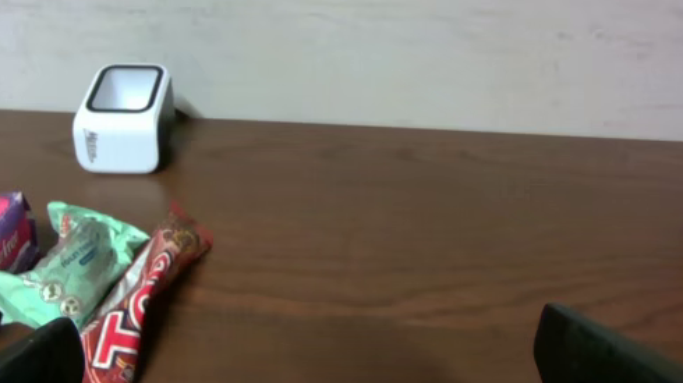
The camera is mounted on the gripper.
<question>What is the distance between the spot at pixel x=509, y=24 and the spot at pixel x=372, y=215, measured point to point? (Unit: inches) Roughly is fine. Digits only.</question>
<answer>12</answer>
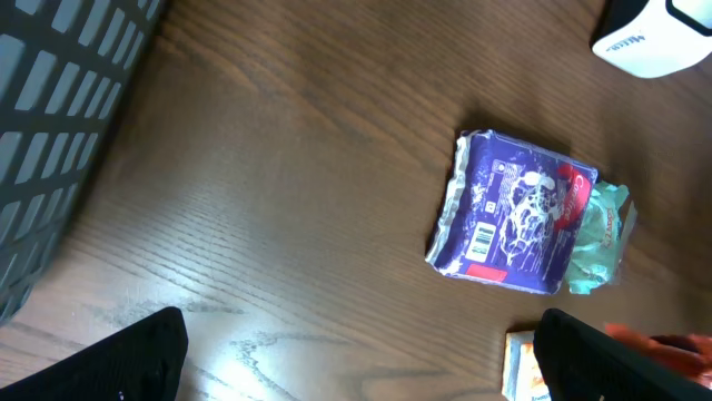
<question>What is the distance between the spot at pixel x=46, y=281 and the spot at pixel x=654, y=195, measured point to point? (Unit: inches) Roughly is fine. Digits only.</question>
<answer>24</answer>
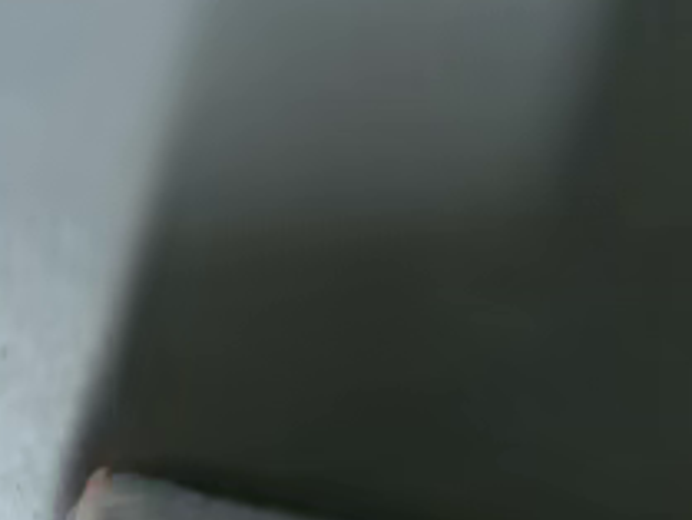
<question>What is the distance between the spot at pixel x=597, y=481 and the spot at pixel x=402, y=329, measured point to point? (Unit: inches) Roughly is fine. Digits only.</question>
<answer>1</answer>
